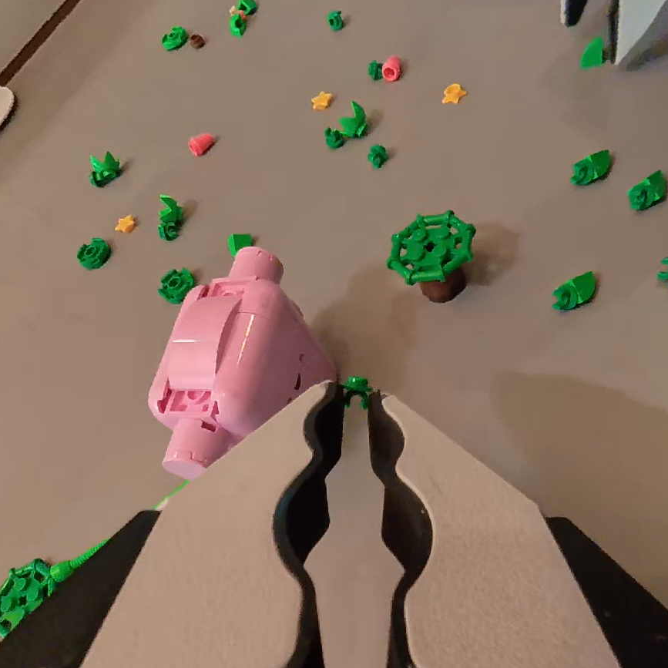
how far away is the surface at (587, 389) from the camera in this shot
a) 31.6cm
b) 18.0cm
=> b) 18.0cm
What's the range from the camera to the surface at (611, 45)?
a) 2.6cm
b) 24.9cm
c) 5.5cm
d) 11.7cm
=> b) 24.9cm
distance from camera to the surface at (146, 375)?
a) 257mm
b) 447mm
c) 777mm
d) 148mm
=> a) 257mm
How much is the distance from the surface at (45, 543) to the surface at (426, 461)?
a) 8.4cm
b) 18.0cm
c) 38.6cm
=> b) 18.0cm
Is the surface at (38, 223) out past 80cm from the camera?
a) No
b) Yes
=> a) No
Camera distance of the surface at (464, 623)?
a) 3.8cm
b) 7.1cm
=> b) 7.1cm
